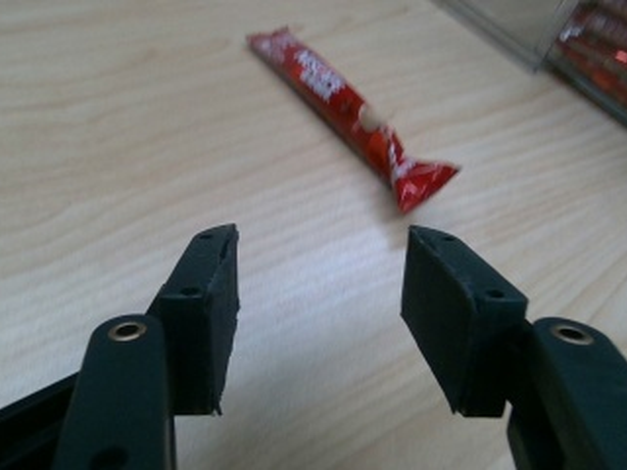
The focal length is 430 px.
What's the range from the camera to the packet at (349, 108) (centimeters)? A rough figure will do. Roughly 19 cm.
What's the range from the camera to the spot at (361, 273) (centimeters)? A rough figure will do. Roughly 16 cm.
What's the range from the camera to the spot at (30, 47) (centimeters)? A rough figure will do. Roughly 21 cm.
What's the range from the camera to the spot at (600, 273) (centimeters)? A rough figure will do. Roughly 17 cm.
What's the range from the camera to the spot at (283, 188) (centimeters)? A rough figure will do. Roughly 17 cm.
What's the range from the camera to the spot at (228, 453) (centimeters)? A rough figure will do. Roughly 11 cm.
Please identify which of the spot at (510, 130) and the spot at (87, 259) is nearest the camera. The spot at (87, 259).
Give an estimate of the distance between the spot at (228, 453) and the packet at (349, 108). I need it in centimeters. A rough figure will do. Roughly 15 cm.
